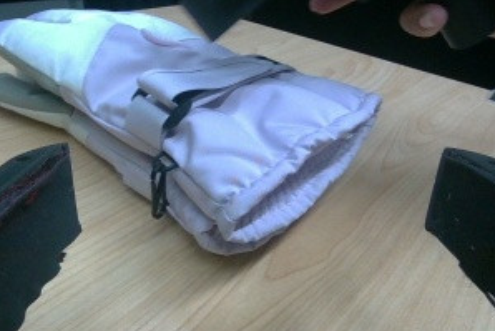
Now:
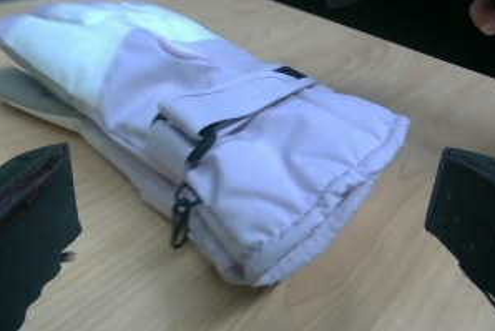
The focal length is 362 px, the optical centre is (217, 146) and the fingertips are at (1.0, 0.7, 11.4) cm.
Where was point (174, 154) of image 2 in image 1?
[151, 123]
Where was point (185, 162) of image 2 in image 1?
[161, 129]
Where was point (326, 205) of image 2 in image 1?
[295, 157]
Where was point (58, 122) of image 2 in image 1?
[47, 119]
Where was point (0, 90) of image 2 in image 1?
out of view
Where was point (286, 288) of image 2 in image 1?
[267, 263]
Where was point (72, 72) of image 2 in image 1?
[58, 62]
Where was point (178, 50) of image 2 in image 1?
[159, 39]
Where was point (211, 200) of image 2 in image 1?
[186, 161]
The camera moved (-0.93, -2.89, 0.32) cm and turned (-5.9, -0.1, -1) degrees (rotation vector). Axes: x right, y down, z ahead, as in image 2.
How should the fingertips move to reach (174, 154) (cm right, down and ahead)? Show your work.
In image 1: (151, 123)
Lens distortion: small
With the camera's turn undone = (151, 123) rotated by (5.9, 0.1, 1) degrees = (152, 84)
Shift in y = 84 - 154 = -70 px
Pixels from centre = 84 - 146 = -62 px
Depth = (focal length · move down - pixels from centre · move ahead) / shift = (362 · (-2.89) - (-62) · 0.32) / (-70) = (-1046.18 - (-19.84)) / (-70) = -1026.34 / (-70) = 14.7 cm
Right of the camera = (x - centre x) · depth / focal length = (174 - 217) · 14.7 / 362 = -1.7 cm
Down from the camera = (y - centre y) · depth / focal length = (154 - 146) · 14.7 / 362 = 0.3 cm
Offset = (right, down, depth) - fingertips = (-1.7, 0.3, 14.7) - (1.0, 0.7, 11.4) = (-2.7, -0.4, 3.3) cm
Would closing now pinch that exact spot? no
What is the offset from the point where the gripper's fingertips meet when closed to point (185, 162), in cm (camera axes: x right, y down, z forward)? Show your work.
In image 1: (161, 129)
Lens distortion: small
With the camera's turn undone = (161, 129) rotated by (5.9, 0.1, 1) degrees = (162, 90)
Shift in y = 90 - 162 = -72 px
Pixels from centre = 90 - 146 = -56 px
Depth = (focal length · move down - pixels from centre · move ahead) / shift = (362 · (-2.89) - (-56) · 0.32) / (-72) = (-1046.18 - (-17.92)) / (-72) = -1028.26 / (-72) = 14.3 cm
Right of the camera = (x - centre x) · depth / focal length = (185 - 217) · 14.3 / 362 = -1.3 cm
Down from the camera = (y - centre y) · depth / focal length = (162 - 146) · 14.3 / 362 = 0.6 cm
Offset = (right, down, depth) - fingertips = (-1.3, 0.6, 14.3) - (1.0, 0.7, 11.4) = (-2.3, -0.1, 2.9) cm
Would closing now pinch that exact spot? no
